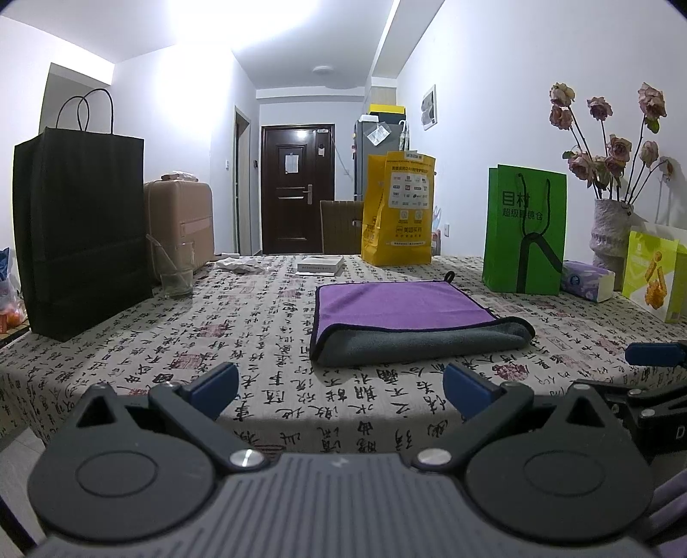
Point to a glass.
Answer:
(176, 270)

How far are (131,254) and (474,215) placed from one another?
181.3 cm

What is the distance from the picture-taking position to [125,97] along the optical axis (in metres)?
2.446

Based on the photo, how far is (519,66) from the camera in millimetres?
1075

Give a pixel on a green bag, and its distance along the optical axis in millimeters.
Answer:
(524, 231), 595 millimeters

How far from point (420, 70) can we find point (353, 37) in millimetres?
896

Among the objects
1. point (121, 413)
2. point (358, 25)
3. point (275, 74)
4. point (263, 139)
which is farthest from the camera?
point (263, 139)

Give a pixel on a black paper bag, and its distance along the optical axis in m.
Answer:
(82, 231), 0.381 m

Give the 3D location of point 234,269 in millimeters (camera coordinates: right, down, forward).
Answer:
(-285, -47, 812)

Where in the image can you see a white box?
(320, 265)

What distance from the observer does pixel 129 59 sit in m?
2.328

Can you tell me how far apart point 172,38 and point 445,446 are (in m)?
3.881

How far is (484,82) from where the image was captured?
143.3 centimetres

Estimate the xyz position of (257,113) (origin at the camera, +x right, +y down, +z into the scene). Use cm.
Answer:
(-137.5, -281.8, 453.2)

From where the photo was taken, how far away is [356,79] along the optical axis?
156.20 inches

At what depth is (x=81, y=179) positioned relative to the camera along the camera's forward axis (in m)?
0.362

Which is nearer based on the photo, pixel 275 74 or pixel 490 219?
pixel 490 219

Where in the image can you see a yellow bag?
(397, 210)

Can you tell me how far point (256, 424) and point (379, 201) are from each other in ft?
2.414

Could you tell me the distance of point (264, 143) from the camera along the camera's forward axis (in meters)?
4.788

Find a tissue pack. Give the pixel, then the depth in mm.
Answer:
(586, 281), 567 mm

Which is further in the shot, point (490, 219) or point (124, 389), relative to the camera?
point (490, 219)

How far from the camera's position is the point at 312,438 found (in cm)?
26.2
